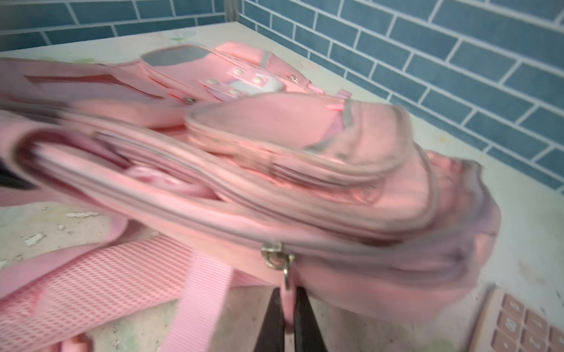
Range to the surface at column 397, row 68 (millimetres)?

436

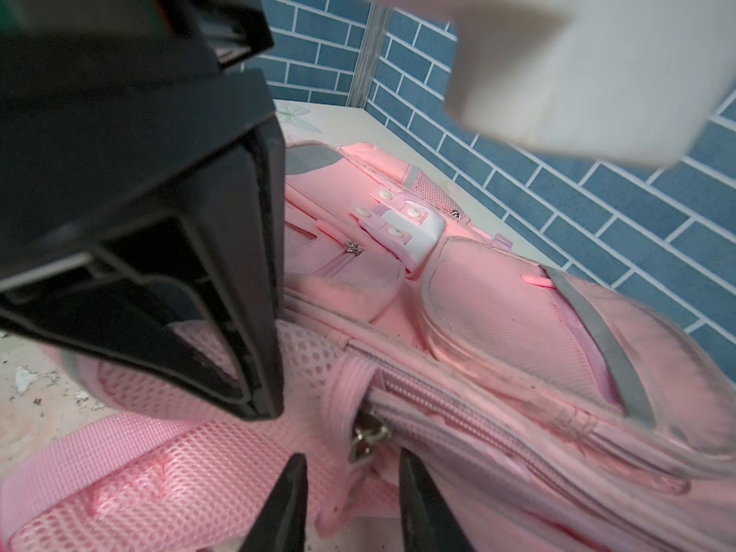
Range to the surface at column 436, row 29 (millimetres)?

607

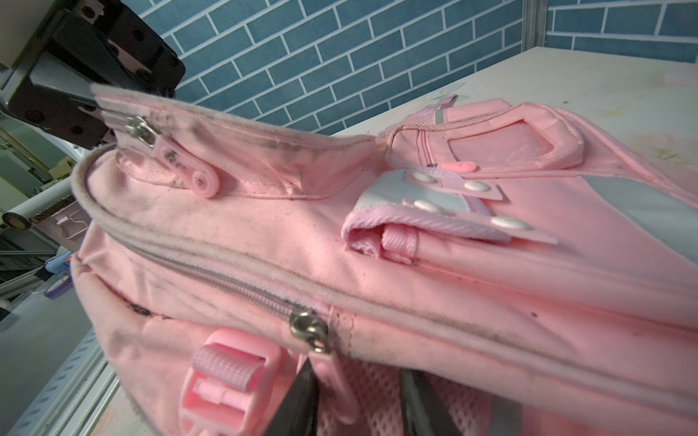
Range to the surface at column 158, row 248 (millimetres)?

99

